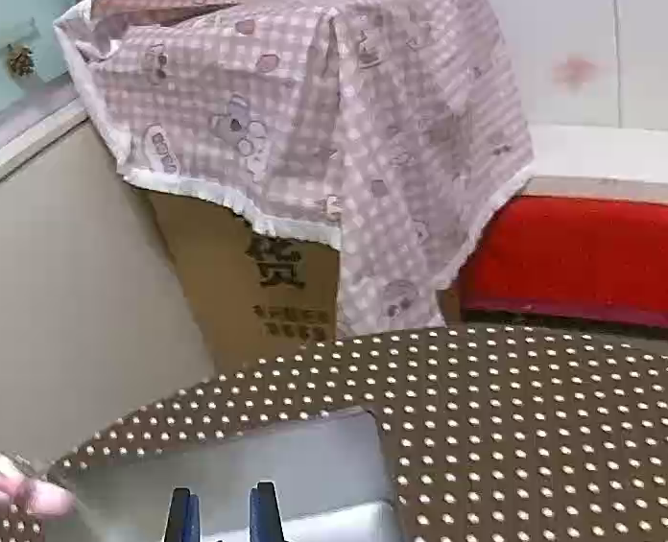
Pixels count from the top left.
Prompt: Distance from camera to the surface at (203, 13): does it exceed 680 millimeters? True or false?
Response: true

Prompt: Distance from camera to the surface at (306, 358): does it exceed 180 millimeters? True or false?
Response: true

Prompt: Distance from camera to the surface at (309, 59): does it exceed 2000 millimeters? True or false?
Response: false

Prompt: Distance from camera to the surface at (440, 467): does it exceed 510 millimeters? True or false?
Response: false

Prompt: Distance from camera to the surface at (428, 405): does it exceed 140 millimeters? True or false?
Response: true

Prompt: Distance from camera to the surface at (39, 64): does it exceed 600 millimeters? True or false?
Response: true

